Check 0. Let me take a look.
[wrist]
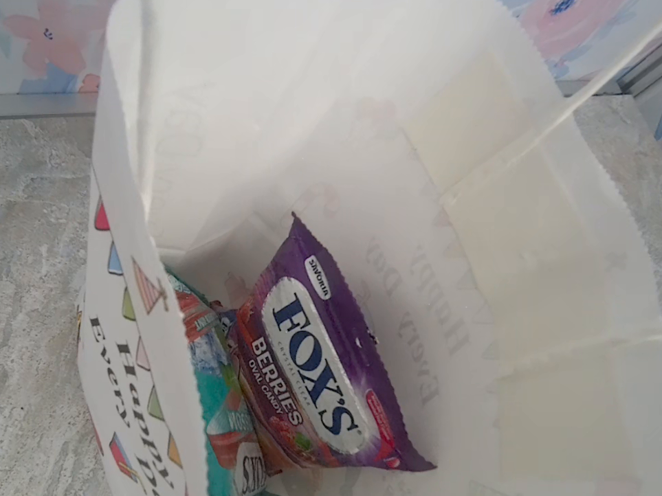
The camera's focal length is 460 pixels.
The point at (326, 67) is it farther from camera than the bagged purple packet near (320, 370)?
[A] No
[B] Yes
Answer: A
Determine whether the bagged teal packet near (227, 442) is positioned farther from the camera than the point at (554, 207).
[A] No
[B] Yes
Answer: B
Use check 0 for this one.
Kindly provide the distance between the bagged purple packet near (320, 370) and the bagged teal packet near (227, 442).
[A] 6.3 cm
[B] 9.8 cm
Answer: A
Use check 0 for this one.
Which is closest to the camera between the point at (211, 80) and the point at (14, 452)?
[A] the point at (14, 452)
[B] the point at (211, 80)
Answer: B
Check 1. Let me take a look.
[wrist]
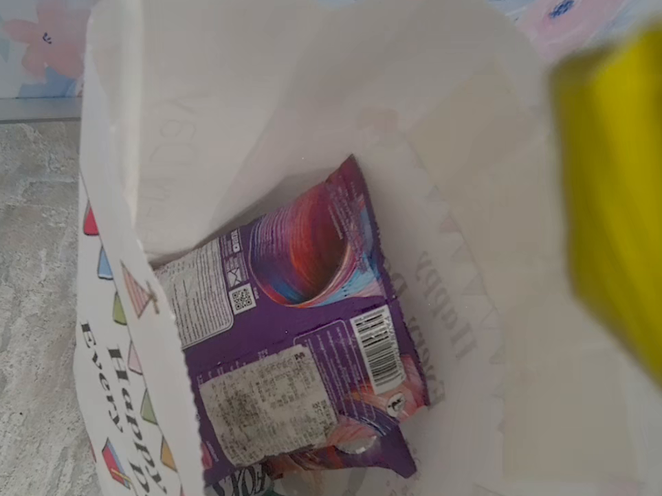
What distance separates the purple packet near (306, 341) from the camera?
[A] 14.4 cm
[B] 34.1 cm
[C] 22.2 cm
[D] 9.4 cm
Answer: C
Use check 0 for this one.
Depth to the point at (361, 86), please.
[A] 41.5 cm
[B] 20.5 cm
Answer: B
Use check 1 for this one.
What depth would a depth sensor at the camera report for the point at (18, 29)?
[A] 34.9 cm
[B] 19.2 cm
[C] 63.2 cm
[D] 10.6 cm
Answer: A
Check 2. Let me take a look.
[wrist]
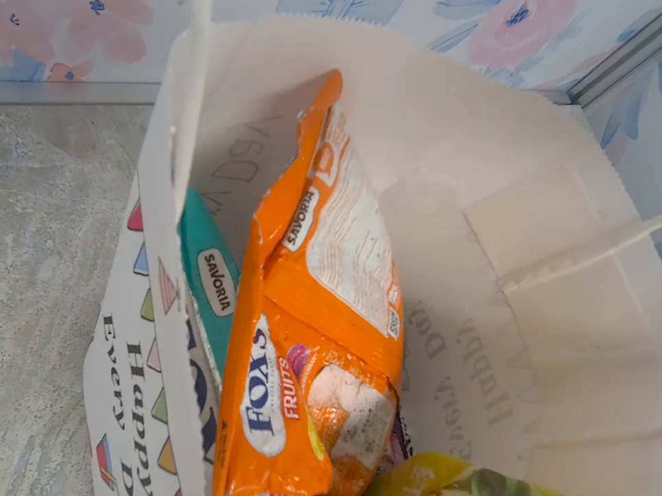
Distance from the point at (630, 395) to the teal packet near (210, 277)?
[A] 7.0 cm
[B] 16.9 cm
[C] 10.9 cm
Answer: B
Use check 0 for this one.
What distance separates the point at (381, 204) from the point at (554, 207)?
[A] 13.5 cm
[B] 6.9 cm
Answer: B
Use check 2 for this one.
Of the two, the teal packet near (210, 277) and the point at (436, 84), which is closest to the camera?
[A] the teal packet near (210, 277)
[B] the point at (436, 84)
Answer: A
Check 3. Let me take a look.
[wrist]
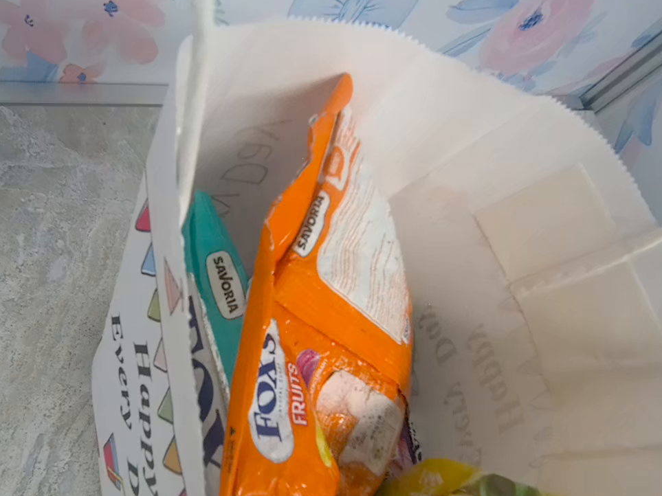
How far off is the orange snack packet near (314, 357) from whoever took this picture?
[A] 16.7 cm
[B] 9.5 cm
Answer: A
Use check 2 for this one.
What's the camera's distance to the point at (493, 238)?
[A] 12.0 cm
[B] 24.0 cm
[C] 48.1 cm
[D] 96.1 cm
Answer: B
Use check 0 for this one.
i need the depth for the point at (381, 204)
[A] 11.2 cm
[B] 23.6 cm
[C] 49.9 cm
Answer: B
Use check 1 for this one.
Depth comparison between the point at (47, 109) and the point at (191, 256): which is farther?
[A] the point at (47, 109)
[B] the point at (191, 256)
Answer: A
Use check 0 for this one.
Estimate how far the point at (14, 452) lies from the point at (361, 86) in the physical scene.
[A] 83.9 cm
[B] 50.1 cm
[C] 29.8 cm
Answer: C
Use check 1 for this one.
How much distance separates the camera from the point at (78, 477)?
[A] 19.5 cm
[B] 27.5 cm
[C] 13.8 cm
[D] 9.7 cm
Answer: B
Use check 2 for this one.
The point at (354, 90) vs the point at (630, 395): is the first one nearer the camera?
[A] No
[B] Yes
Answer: B
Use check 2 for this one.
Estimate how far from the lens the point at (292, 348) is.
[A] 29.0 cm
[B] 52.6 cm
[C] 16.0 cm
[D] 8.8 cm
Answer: C
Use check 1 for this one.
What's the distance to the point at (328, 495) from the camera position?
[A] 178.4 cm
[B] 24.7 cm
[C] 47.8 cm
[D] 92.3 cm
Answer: B
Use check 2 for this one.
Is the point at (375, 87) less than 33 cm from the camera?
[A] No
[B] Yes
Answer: B
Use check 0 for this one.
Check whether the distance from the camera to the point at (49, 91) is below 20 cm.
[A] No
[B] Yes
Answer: A
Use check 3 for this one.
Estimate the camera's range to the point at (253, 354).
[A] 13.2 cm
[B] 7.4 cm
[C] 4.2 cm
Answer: A
